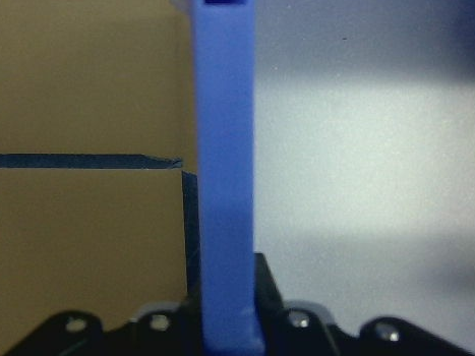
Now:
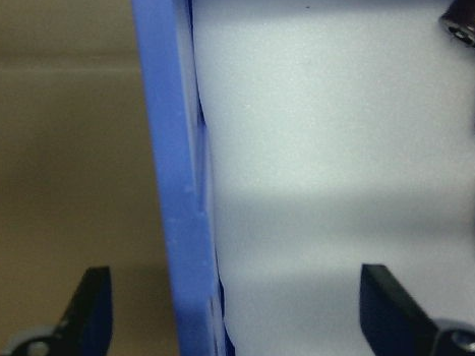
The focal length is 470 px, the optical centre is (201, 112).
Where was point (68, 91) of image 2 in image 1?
out of view
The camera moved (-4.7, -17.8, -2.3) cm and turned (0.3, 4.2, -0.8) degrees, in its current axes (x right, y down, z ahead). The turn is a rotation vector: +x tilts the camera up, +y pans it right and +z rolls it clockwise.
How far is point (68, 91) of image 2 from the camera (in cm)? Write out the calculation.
Match in image 1: out of view, so can't triangulate
Estimated depth ≈ 27.5 cm
